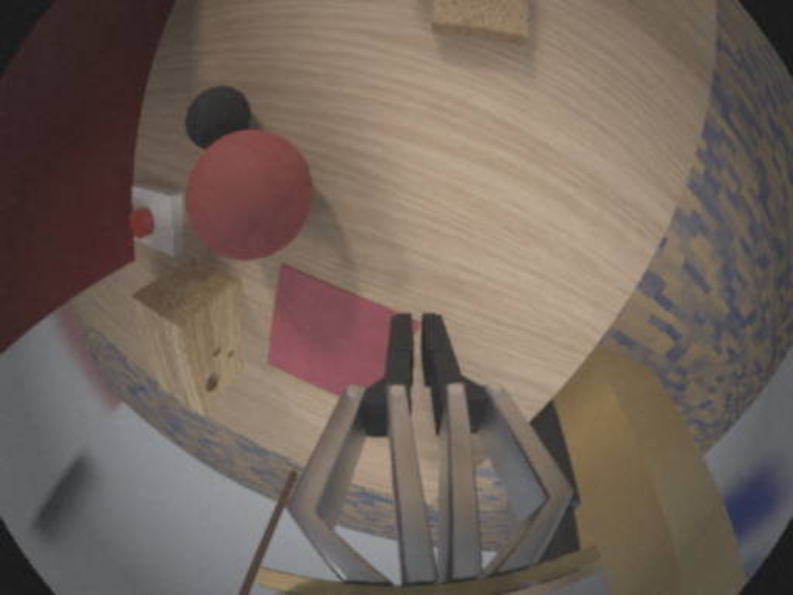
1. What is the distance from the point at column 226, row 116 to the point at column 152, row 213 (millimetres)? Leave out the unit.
124
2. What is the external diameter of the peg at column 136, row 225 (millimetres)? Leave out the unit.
25
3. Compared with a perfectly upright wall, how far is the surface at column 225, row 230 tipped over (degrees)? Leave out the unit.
67
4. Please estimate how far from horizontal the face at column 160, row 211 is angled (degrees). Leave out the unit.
2
